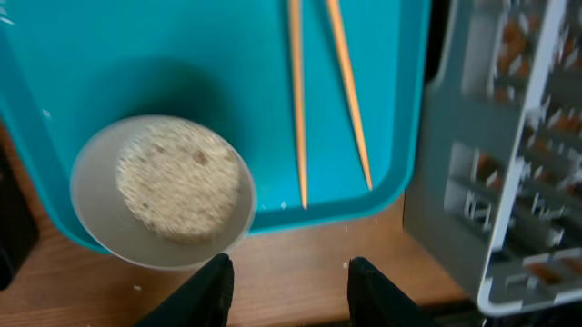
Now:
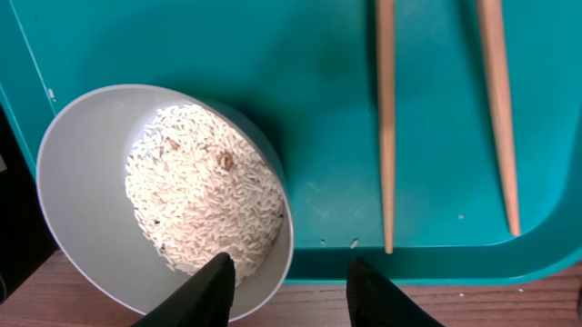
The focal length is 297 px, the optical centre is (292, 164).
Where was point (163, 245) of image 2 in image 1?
[151, 221]
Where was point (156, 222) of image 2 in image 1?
[145, 205]
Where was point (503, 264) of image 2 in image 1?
[364, 205]
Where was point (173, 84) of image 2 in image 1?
[156, 107]
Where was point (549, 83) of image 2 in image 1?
[378, 106]
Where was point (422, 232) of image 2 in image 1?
[322, 192]
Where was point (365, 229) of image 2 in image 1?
[289, 194]
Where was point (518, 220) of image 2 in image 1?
[370, 179]
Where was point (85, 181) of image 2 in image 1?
[96, 179]
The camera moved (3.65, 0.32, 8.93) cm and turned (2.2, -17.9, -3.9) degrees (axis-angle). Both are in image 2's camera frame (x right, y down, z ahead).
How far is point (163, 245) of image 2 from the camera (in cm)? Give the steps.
In image 1: (151, 221)
Lens distortion: small
With the camera's turn undone = (151, 221) rotated by (-2.2, 17.9, 3.9) degrees = (249, 221)
Parallax in x = 249 - 163 = 86 px
Pixels from centre = 249 - 292 = -43 px
Depth = (focal length * move right - pixels from centre * move ahead) / parallax = (297 * 3.65 - (-43) * 8.93) / 86 = (1084.05 - (-383.99)) / 86 = 1468.04 / 86 = 17.1 cm
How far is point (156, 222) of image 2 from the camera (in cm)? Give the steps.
In image 1: (145, 205)
Lens distortion: small
With the camera's turn undone = (145, 205) rotated by (-2.2, 17.9, 3.9) degrees = (245, 206)
Parallax in x = 245 - 156 = 89 px
Pixels from centre = 245 - 292 = -47 px
Depth = (focal length * move right - pixels from centre * move ahead) / parallax = (297 * 3.65 - (-47) * 8.93) / 89 = (1084.05 - (-419.71)) / 89 = 1503.76 / 89 = 16.9 cm
